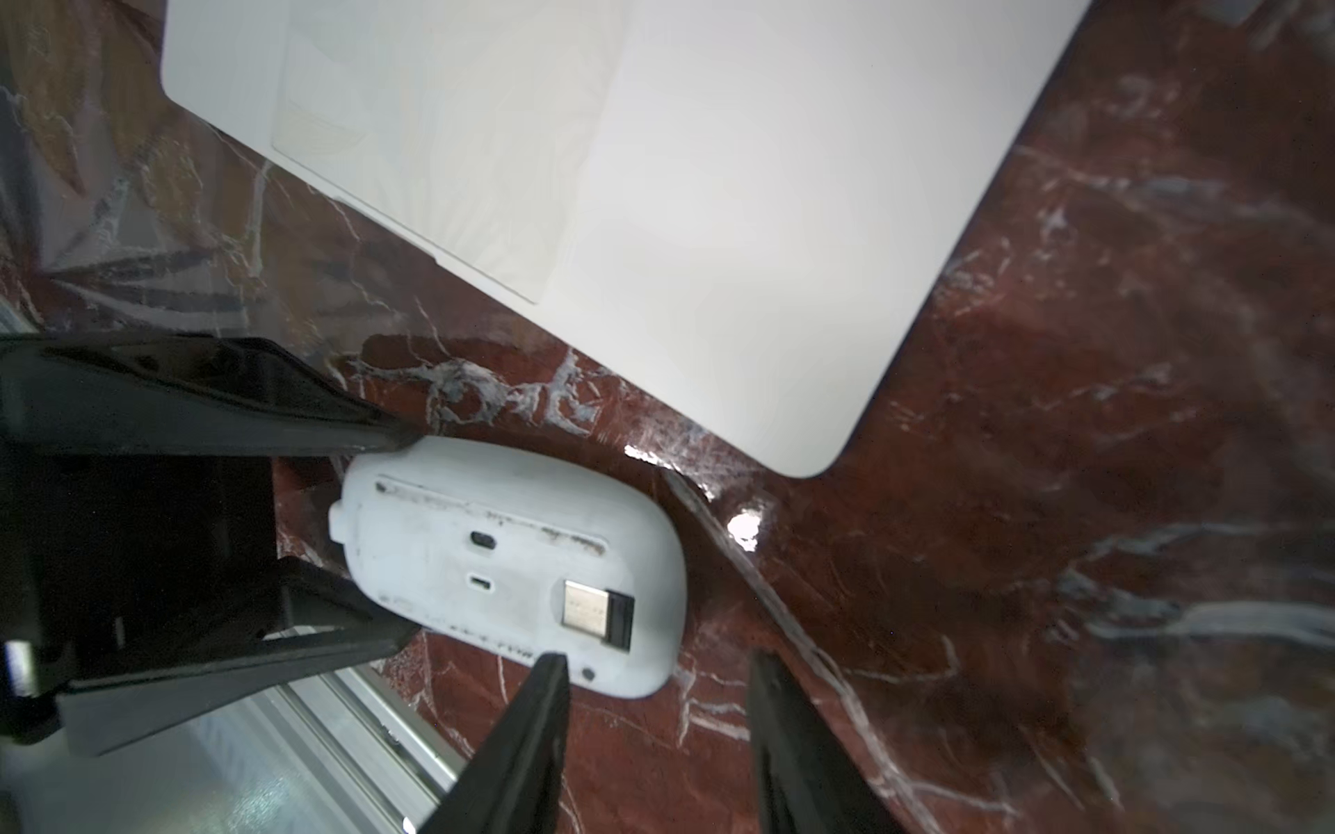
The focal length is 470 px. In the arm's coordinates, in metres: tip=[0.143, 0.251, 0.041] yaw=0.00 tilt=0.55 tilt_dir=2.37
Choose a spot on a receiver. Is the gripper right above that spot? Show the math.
Receiver: pixel (596, 615)
Going straight down, the gripper lands at: (712, 599)
Error right in the picture ≈ -0.022 m
Error up in the picture ≈ 0.002 m
Picture right, in the arm's axes = (cos(yaw), sin(yaw)) = (cos(0.00), sin(0.00)) = (1.000, 0.000)
Picture up, in the arm's axes = (-sin(yaw), cos(yaw)) = (0.000, 1.000)
Move = error right × picture right + error up × picture up = -0.022 × (1.000, 0.000) + 0.002 × (0.000, 1.000) = (-0.022, 0.002) m
Goal = tip + move = (0.143, 0.251) + (-0.022, 0.002) = (0.121, 0.253) m
Length of the move = √((-0.022)² + 0.002²) = 0.022 m
Lined up (within 0.02 m)? 0.022 ≥ 0.02, so no
